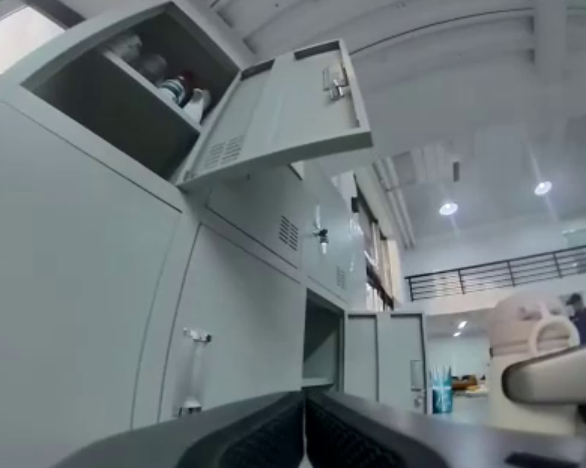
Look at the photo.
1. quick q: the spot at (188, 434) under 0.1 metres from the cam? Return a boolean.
True
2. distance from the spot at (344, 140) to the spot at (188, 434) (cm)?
approx 25.6 centimetres
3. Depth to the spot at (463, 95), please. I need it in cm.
Looks like 127.4 centimetres.
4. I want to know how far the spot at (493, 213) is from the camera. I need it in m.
4.691 metres.
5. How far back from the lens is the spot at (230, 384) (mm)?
Around 267 millimetres.
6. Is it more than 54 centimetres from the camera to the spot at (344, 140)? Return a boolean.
False
